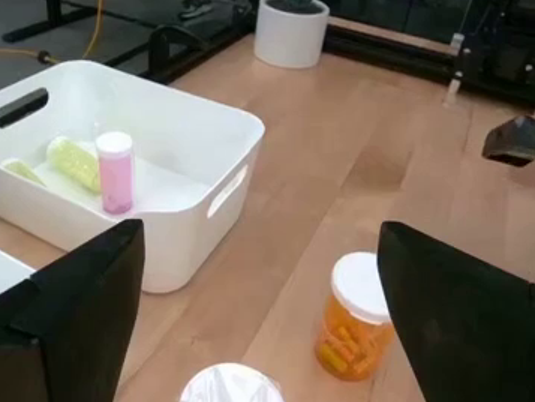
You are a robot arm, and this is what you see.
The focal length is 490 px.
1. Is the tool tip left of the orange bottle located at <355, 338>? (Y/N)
Y
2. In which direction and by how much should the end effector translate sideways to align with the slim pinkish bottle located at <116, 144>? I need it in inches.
3.3 to the left
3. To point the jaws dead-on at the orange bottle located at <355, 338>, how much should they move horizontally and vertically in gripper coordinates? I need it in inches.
2.5 to the right, then 4.8 down
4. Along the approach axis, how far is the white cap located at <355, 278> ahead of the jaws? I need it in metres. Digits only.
0.127
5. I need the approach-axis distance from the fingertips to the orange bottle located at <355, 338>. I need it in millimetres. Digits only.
116
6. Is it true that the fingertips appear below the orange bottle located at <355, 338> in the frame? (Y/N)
N
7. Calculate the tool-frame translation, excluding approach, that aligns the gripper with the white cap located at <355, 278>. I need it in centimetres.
6.3 to the right, then 9.1 down
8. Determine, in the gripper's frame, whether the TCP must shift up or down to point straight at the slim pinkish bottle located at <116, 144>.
down
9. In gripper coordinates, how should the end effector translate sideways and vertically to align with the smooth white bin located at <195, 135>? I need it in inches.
1.2 to the left, then 2.4 down
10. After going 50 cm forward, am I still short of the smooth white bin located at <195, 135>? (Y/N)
N
